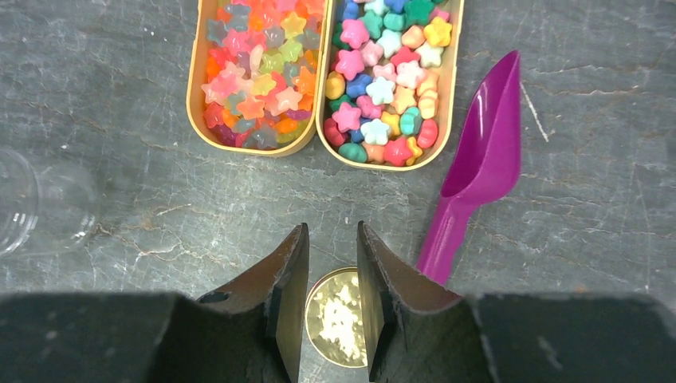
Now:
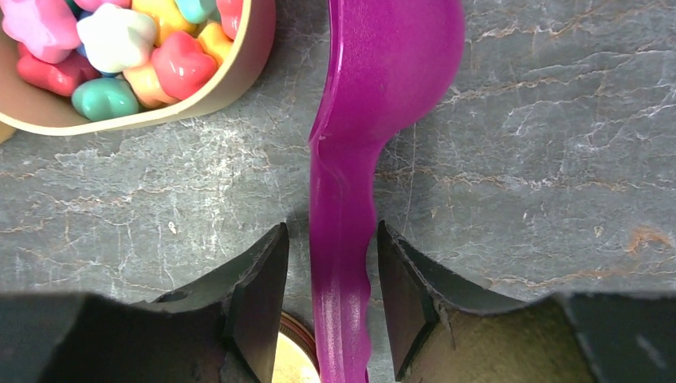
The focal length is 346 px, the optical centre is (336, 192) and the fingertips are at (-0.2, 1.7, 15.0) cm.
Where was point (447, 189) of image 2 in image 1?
[489, 240]
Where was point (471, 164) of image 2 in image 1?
[503, 231]
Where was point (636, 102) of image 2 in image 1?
[583, 224]
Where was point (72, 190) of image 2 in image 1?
[302, 186]
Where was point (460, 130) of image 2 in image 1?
[502, 213]
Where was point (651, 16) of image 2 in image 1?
[594, 188]
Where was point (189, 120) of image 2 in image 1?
[376, 171]
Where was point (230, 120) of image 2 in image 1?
[396, 177]
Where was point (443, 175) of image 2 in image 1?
[489, 232]
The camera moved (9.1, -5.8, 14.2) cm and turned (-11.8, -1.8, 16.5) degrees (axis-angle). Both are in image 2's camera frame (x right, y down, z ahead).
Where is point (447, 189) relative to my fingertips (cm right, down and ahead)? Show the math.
Match in image 1: (489, 240)
Lens distortion: small
With the camera's turn undone = (489, 240) rotated by (11.8, 1.8, -16.5) degrees = (500, 122)
Parallax in y = 122 - 189 = -67 px
Pixels from centre = 122 - 192 = -70 px
Depth = (focal length * move down - pixels from centre * move ahead) / parallax = (346 * (-5.8) - (-70) * 14.2) / (-67) = (-2006.8 - (-994)) / (-67) = -1012.8 / (-67) = 15.1 cm
Right of the camera = (x - centre x) * depth / focal length = (447 - 336) * 15.1 / 346 = 4.8 cm
Down from the camera = (y - centre y) * depth / focal length = (189 - 192) * 15.1 / 346 = -0.1 cm
Offset = (right, down, depth) - fingertips = (4.8, -0.1, 15.1) - (-0.2, 1.7, 15.0) = (5.0, -1.8, 0.1) cm
Is that point where the fingertips would close? no
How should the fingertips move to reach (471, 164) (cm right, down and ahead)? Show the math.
Match in image 1: (503, 231)
Lens distortion: small
With the camera's turn undone = (503, 231) rotated by (11.8, 1.8, -16.5) degrees = (513, 108)
Parallax in y = 108 - 164 = -56 px
Pixels from centre = 108 - 192 = -84 px
Depth = (focal length * move down - pixels from centre * move ahead) / parallax = (346 * (-5.8) - (-84) * 14.2) / (-56) = (-2006.8 - (-1192.8)) / (-56) = -814 / (-56) = 14.5 cm
Right of the camera = (x - centre x) * depth / focal length = (471 - 336) * 14.5 / 346 = 5.7 cm
Down from the camera = (y - centre y) * depth / focal length = (164 - 192) * 14.5 / 346 = -1.2 cm
Offset = (right, down, depth) - fingertips = (5.7, -1.2, 14.5) - (-0.2, 1.7, 15.0) = (5.9, -2.9, -0.5) cm
Is that point where the fingertips would close? no
